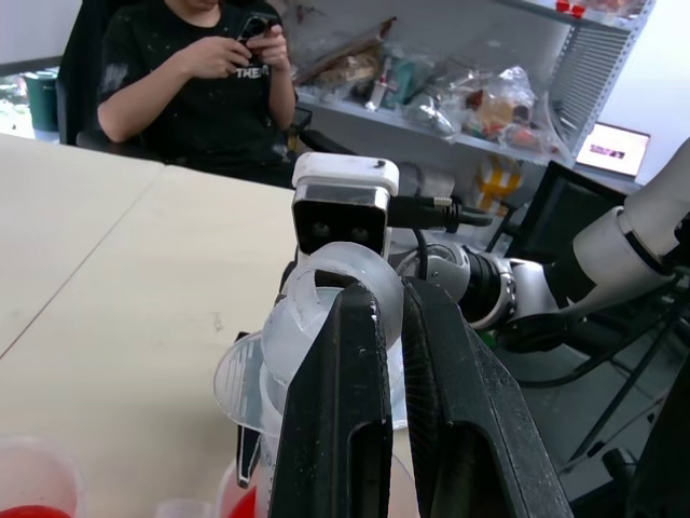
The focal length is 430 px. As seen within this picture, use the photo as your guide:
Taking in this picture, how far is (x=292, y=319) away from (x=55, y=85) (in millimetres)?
1300

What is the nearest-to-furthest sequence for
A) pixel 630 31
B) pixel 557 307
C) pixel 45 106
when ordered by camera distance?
pixel 557 307 → pixel 45 106 → pixel 630 31

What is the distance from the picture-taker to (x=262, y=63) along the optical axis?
1001mm

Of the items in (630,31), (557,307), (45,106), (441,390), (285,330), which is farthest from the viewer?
(630,31)

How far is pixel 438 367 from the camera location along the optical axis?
0.215ft

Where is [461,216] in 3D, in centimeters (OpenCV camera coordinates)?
(5.5, -2.2, 20.2)

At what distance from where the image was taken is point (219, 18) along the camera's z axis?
0.992 meters

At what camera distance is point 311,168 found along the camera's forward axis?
180mm

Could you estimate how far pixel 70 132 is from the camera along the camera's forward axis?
991mm

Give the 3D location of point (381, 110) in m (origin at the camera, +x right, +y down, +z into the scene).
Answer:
(0.118, -0.534, 1.488)

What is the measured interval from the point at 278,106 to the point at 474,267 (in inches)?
35.46

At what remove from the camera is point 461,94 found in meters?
1.475

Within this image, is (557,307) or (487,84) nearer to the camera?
(557,307)

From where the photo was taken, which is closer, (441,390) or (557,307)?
(441,390)

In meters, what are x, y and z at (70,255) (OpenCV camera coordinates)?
(-0.270, -0.007, 0.408)

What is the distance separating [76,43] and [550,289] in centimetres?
113.2

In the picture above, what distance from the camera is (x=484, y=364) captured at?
6.8 centimetres

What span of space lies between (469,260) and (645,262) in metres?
0.114

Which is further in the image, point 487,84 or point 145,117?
point 487,84

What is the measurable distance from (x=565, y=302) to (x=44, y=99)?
1.260 m

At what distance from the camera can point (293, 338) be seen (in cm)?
11.1

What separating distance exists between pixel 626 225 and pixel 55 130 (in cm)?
124.3

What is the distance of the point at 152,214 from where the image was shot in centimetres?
50.9
